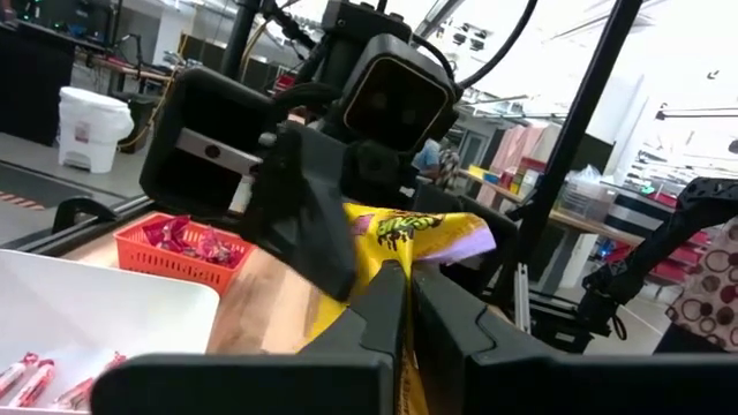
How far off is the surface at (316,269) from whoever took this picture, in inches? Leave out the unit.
4.9
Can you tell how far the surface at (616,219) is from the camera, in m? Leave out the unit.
2.192
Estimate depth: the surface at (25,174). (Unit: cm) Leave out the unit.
274.4
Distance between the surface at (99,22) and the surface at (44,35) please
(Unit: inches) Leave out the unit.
19.6
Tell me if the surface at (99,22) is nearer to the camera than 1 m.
Nope
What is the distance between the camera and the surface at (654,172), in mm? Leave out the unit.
4240
